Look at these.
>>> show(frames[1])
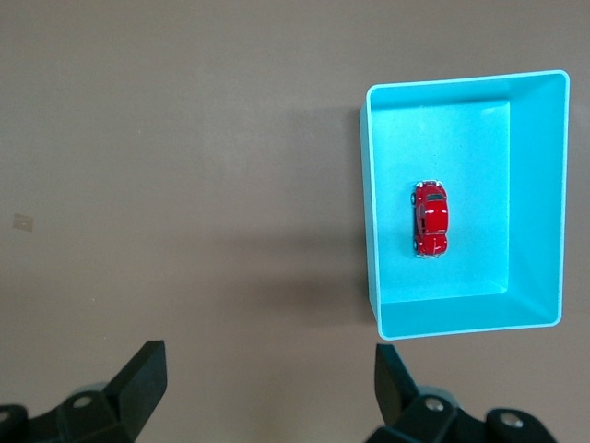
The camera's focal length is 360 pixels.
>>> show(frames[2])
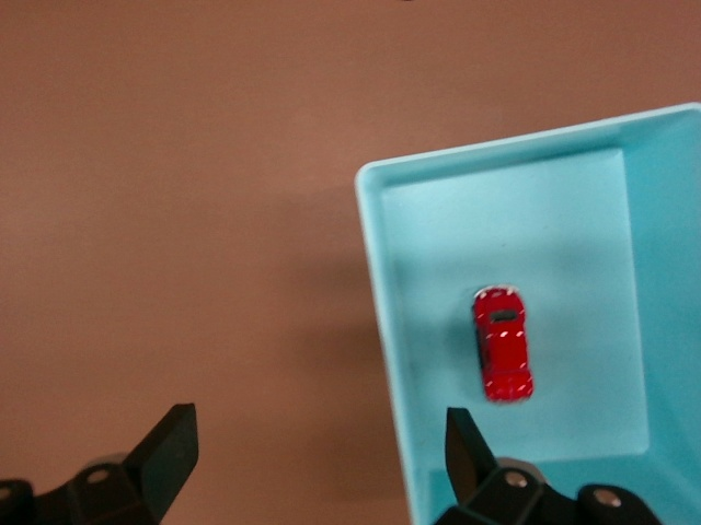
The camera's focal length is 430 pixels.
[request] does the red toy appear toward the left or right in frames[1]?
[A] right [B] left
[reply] [A] right
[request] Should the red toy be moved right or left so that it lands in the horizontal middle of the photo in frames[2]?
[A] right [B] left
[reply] [B] left
